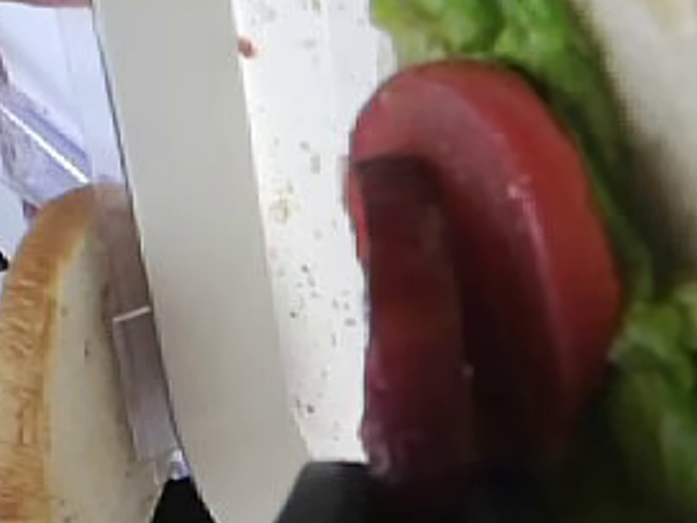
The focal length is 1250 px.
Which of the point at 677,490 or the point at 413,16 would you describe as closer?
the point at 677,490

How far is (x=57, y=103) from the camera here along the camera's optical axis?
1.209 ft

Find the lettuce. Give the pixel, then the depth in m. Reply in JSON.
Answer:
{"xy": [682, 408], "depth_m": 0.119}

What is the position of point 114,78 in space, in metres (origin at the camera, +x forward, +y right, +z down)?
(0.239, -0.044, -0.035)

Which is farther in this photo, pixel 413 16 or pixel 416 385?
pixel 413 16

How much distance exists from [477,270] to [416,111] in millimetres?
19

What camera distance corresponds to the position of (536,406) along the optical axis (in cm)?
12.2

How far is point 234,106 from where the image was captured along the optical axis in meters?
0.248

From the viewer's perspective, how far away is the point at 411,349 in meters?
0.110

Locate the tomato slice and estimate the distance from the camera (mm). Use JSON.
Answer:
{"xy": [521, 244], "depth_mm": 120}

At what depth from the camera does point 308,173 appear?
9.21 inches

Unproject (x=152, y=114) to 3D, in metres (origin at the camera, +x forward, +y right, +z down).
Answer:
(0.244, -0.038, -0.029)

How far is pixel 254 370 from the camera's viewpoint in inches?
10.89

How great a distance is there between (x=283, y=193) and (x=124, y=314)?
51 millimetres

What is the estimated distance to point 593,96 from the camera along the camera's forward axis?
0.428ft

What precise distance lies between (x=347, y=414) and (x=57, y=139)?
0.532 ft

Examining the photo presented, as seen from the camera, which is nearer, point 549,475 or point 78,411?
point 549,475

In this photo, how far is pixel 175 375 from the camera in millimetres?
273
